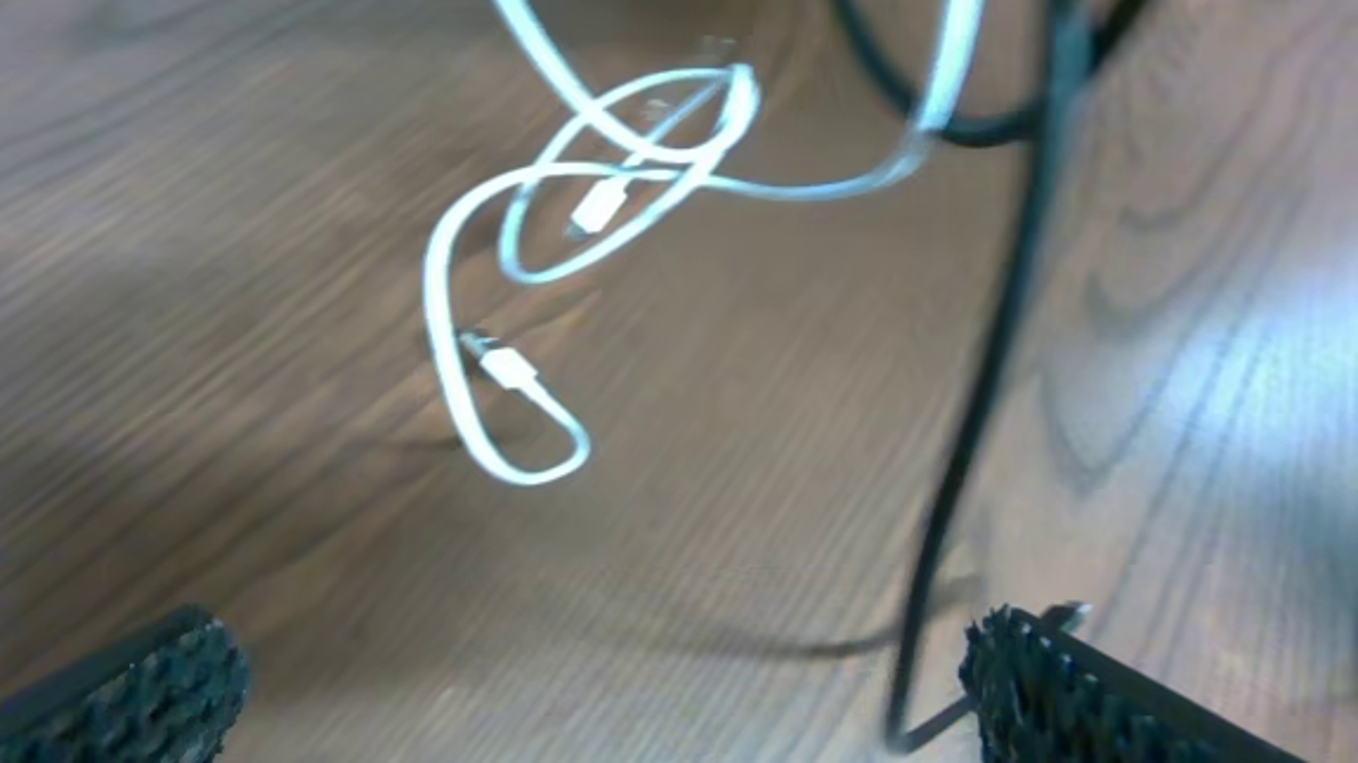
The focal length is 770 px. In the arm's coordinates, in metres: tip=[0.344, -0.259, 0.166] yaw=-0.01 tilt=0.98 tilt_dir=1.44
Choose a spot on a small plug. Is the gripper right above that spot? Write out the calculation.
Small plug: pixel (516, 374)
Spot straight below the gripper: (501, 748)
Gap right in the image ~ -0.005 m
Gap up in the image ~ 0.133 m
Image right, in the arm's axes = (cos(yaw), sin(yaw)) = (cos(-0.01), sin(-0.01)) = (1.000, -0.010)
Image up, in the arm's axes = (-sin(yaw), cos(yaw)) = (0.010, 1.000)
Move = gap right * image right + gap up * image up = -0.005 * (1.000, -0.010) + 0.133 * (0.010, 1.000) = (-0.004, 0.133) m
Target = tip + move = (0.344, -0.259) + (-0.004, 0.133) = (0.340, -0.126) m
Distance to move = sqrt((-0.004)**2 + 0.133**2) = 0.133 m
Lined up (within 0.02 m)? 0.133 >= 0.02, so no
